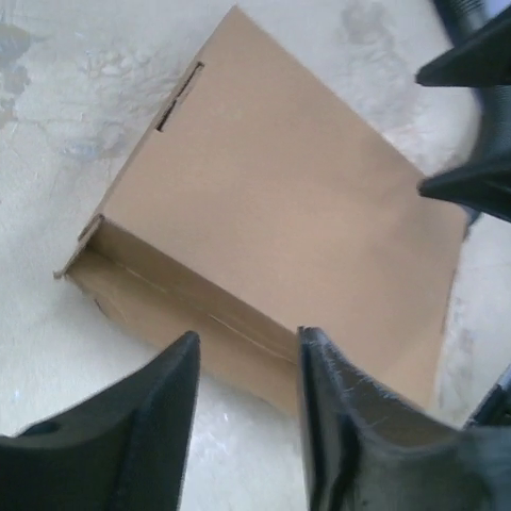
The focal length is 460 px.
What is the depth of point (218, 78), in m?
0.288
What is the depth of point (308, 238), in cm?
29.9
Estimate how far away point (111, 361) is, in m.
0.277
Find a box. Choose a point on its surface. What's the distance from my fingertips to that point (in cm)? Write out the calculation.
Where the fingertips would meet: at (254, 333), depth ≈ 14.8 cm
Box: at (263, 231), depth ≈ 28.1 cm
Ahead = object depth − fingertip depth = 28.1 − 14.8 = 13.3 cm
Right of the fingertips ≈ -0.1 cm
Down from the fingertips ≈ -4.0 cm
Total distance = √(ahead² + right² + down²) = √(13.3² + (-0.1)² + (-4.0)²) = 13.9 cm
